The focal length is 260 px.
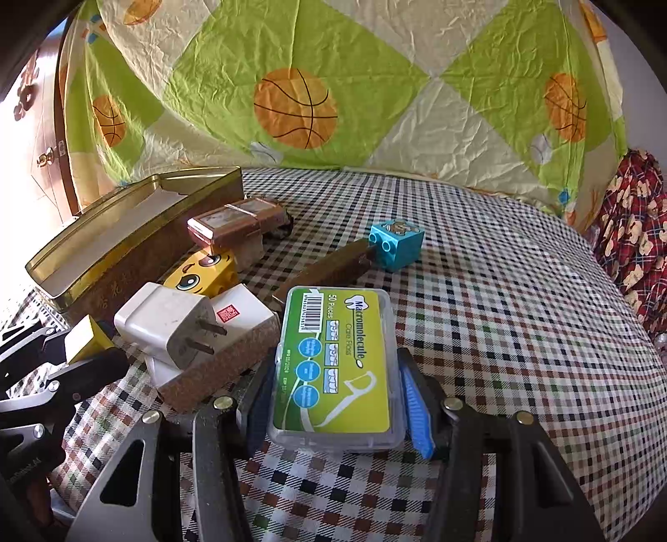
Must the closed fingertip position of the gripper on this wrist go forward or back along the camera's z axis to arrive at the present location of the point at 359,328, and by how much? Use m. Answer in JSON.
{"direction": "back", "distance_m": 0.019}

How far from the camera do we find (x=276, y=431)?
81mm

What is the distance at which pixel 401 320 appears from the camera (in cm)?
17.1

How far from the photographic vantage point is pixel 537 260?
25.2 cm

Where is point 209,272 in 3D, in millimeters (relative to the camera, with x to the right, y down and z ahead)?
(-83, -9, 153)

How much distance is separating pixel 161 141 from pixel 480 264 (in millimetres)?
655

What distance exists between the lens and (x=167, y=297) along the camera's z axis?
4.35 inches

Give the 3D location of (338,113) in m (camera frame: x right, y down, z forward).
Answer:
(0.004, -0.297, 0.366)

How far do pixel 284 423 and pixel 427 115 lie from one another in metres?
0.469

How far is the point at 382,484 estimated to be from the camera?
0.089m

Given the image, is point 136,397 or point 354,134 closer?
point 136,397

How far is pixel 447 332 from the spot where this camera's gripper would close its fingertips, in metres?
0.082

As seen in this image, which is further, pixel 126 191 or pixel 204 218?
pixel 126 191

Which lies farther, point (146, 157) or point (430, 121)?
point (146, 157)

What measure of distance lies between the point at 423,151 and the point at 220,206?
0.350m

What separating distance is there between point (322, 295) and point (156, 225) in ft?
0.560

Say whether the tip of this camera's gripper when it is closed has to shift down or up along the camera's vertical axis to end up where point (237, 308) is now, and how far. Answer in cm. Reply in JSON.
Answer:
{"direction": "up", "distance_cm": 2.5}

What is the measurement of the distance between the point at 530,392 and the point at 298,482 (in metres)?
0.147

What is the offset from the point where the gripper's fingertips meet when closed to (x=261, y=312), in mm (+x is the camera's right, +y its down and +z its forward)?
(-42, -23, 5)

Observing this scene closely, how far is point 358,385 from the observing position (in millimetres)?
92

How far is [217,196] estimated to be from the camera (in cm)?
26.3

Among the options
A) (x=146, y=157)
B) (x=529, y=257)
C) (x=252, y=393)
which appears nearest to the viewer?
(x=252, y=393)

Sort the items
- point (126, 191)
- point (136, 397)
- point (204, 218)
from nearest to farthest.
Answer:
1. point (136, 397)
2. point (204, 218)
3. point (126, 191)

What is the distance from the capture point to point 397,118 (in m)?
0.360

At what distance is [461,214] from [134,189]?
1.688ft

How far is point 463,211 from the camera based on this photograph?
341mm

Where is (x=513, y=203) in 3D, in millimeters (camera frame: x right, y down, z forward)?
(341, -162, 389)
